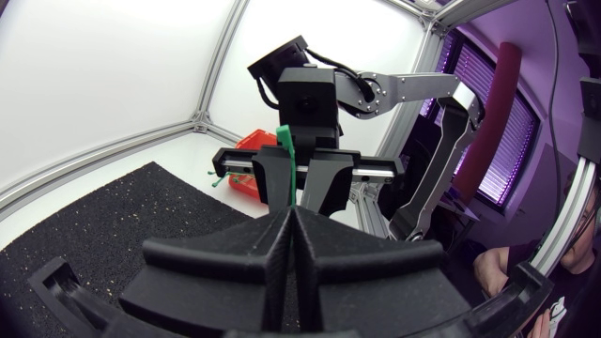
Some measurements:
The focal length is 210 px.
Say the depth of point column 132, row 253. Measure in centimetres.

around 23.4 cm

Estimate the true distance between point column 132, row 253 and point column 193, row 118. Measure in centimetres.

around 63.5 cm

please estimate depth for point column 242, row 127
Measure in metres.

around 0.818 m

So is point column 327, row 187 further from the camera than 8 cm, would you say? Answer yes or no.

yes

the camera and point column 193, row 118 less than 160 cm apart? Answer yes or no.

yes

